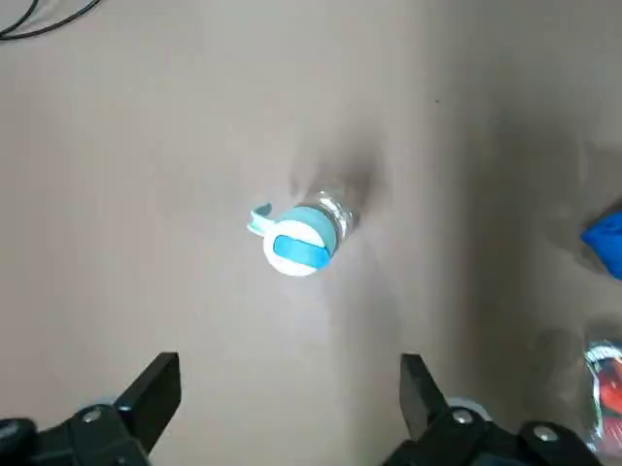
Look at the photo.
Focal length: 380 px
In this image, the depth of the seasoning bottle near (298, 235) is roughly 13.8 inches.
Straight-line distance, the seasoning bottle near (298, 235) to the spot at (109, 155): 16.0 inches.
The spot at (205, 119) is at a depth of 21.5 inches.
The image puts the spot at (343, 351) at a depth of 22.8 inches.
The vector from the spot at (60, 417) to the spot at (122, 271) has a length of 13.7 inches.
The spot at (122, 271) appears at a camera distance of 24.7 inches.
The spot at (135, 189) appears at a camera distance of 23.3 inches.
